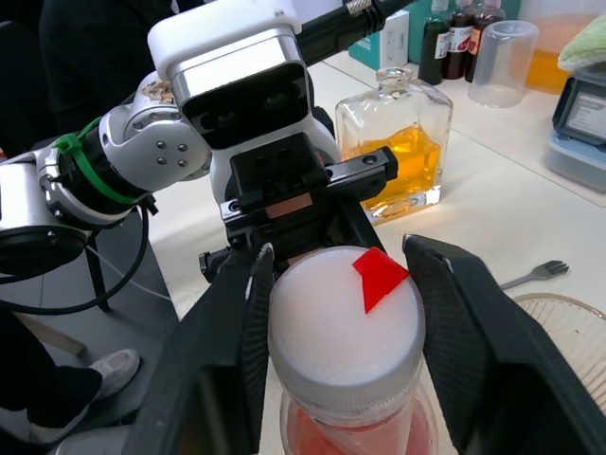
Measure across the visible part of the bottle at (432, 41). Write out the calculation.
Actual span: about 3.6 cm
Endpoints: (422, 40), (448, 43)
Span in pixels = sqrt((448 - 422)^2 + (43 - 40)^2) = 26 px
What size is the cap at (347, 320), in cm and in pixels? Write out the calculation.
Actual span: about 4.4 cm
Endpoints: (347, 246), (347, 426)
Span in pixels = 426 - 246 = 180 px
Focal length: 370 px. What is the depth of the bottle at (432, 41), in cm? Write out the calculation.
Depth = focal length * actual span / span in pixels = 370 * 3.6 / 26 = 51.2 cm
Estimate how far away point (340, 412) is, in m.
0.08
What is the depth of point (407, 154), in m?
0.33
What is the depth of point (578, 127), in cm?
37.0
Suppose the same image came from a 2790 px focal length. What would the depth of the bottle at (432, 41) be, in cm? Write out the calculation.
Depth = focal length * actual span / span in pixels = 2790 * 3.6 / 26 = 386.3 cm
